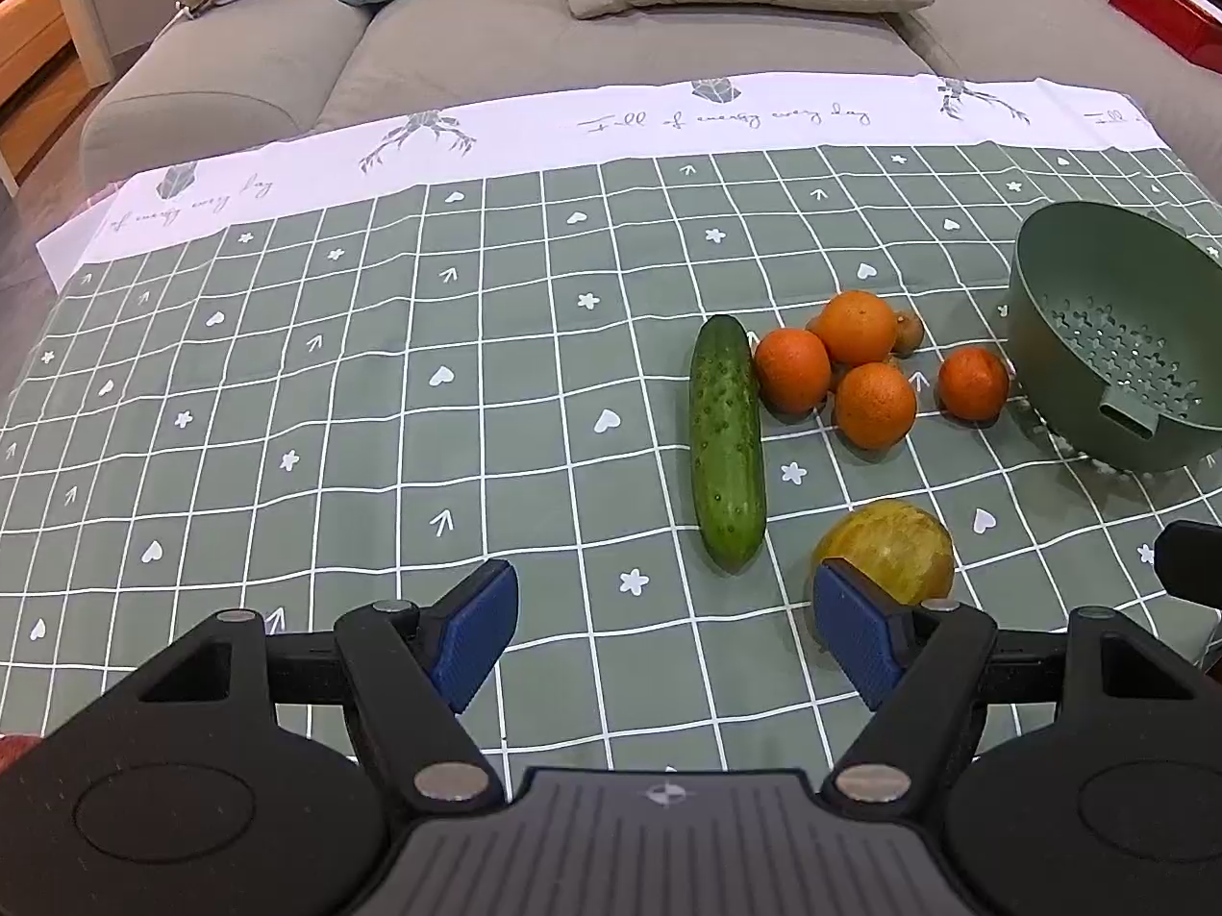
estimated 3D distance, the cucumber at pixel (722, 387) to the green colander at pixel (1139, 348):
32 cm
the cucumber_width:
3 cm
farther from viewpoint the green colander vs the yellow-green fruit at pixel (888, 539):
the green colander
